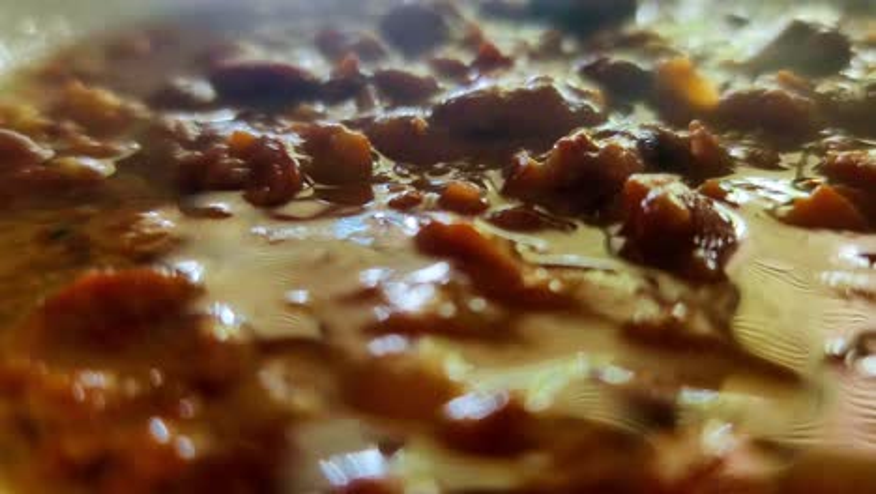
1. How much length does the dark charred bit @ (517,113) have? Roughly is fine.
15 millimetres
2. Give me the depth of the dark charred bit @ (517,113). Roughly is fine.
142 millimetres
